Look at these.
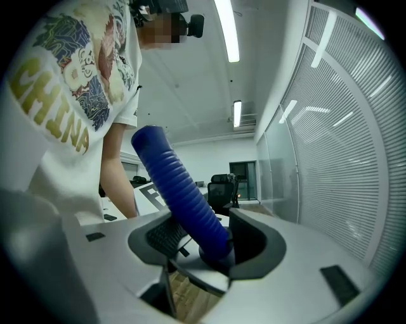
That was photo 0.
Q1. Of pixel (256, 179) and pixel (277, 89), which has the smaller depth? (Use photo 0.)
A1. pixel (277, 89)

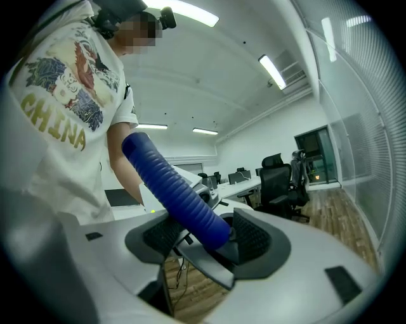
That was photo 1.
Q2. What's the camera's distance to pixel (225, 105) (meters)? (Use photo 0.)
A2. 3.18 m

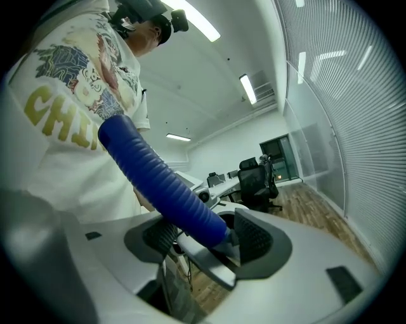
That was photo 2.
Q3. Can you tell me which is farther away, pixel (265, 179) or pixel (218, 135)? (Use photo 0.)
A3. pixel (218, 135)

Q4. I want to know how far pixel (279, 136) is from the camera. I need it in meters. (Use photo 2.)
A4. 3.13 m

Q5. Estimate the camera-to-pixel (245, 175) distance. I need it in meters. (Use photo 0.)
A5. 4.22 m

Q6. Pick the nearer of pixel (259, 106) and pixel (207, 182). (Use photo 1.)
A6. pixel (207, 182)

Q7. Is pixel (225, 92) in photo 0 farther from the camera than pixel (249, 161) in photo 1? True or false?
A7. false

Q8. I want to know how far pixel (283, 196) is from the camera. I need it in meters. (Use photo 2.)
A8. 2.14 m

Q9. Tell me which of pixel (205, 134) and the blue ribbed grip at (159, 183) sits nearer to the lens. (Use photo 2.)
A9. the blue ribbed grip at (159, 183)

